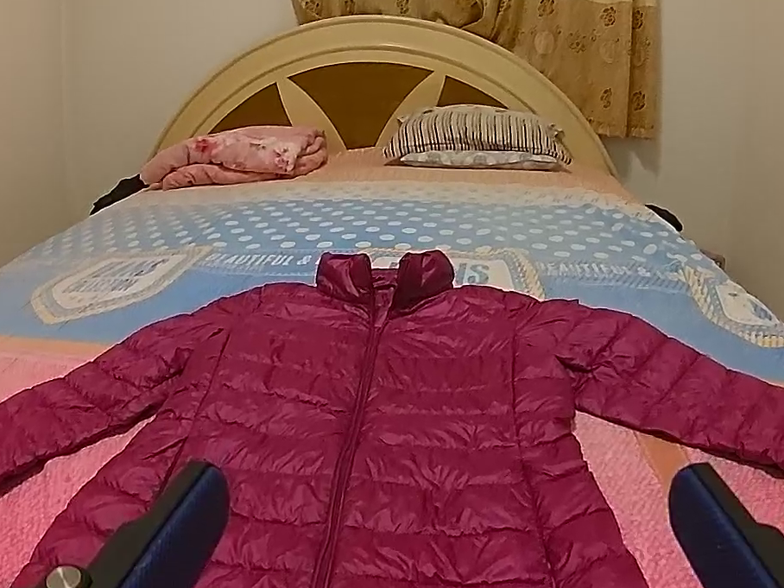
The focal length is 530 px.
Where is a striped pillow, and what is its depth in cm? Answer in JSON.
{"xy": [458, 125], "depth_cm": 173.4}
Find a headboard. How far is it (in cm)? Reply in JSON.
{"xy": [347, 75], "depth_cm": 188.2}
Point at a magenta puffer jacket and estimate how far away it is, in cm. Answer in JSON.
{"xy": [424, 562], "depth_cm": 32.7}
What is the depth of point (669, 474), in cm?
40.8
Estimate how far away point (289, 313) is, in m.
0.643
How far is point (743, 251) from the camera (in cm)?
196.3
